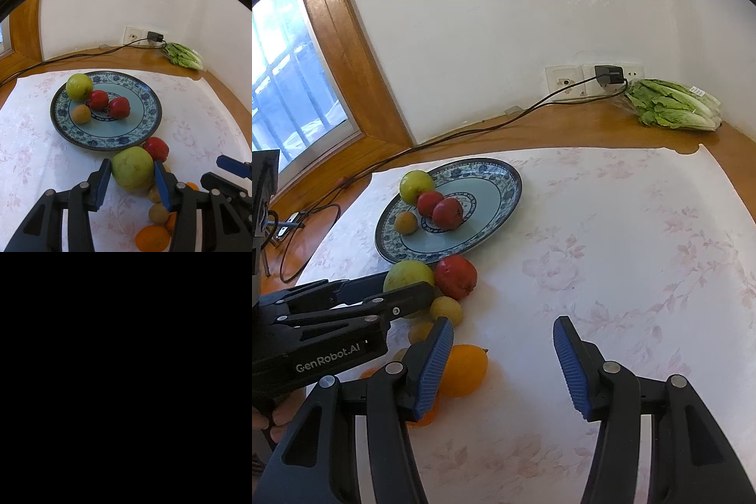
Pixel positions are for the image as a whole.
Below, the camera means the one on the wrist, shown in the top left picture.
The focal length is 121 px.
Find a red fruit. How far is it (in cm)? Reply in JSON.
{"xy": [156, 148], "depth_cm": 13.6}
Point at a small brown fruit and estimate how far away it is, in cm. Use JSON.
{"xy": [81, 117], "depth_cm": 14.6}
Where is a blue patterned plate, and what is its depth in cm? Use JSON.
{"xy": [148, 123], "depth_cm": 17.8}
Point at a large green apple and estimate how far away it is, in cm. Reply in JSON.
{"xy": [133, 168], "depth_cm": 10.3}
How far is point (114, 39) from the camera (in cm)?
38.1
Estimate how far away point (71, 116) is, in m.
0.15
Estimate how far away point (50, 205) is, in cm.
5.1
